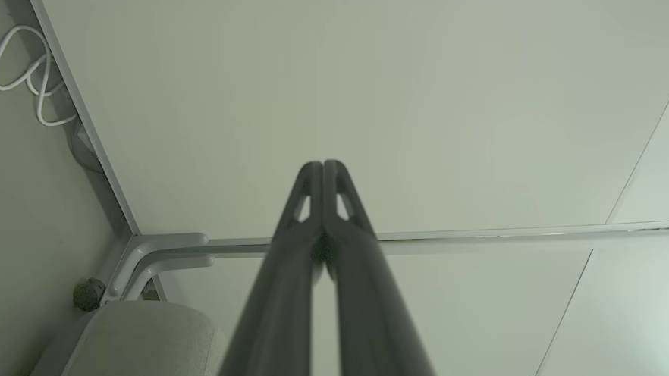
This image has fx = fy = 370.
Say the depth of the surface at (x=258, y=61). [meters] 0.656 m.
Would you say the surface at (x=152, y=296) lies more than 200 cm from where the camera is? No.
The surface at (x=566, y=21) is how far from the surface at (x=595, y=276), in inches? 27.0 in.
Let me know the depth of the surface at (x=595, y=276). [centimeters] 97.5 cm.
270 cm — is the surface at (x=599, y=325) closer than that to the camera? Yes.
